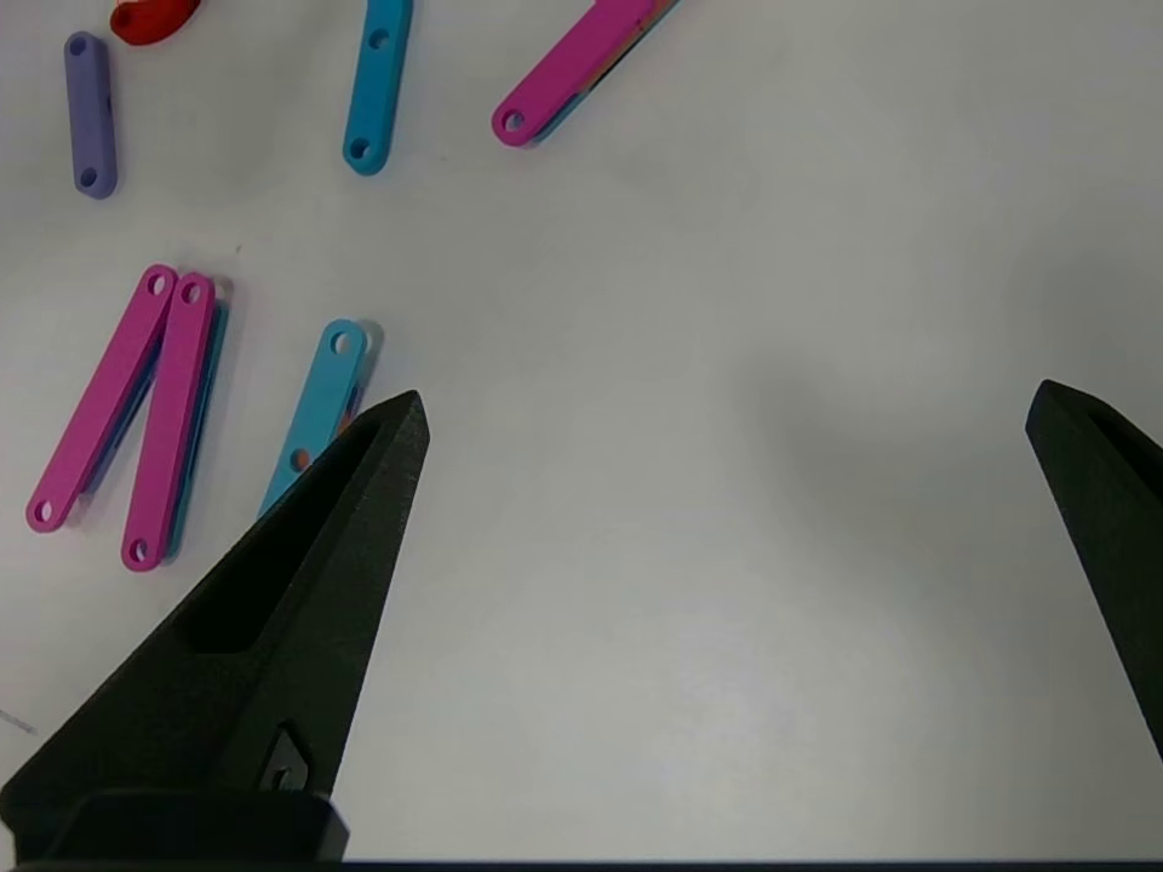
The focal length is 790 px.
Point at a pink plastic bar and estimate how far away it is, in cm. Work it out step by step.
Location: (120, 371)
Edges: (39, 532), (170, 269)
Size in pixels = √((170 - 39)² + (532 - 269)²) = 294 px
Actual size ≈ 13.0 cm
Depth = focal length × actual size / size in pixels = 790 × 13.0 / 294 = 34.9 cm
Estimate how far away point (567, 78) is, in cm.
30.8
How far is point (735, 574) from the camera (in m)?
0.276
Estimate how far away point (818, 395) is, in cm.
27.8
